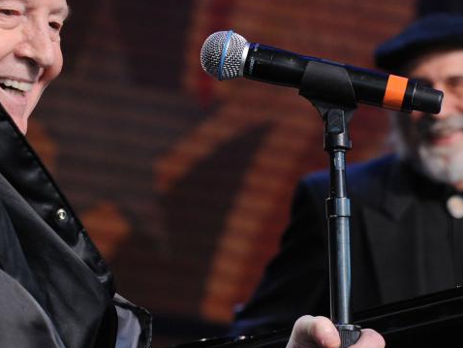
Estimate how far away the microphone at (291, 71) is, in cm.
413.3
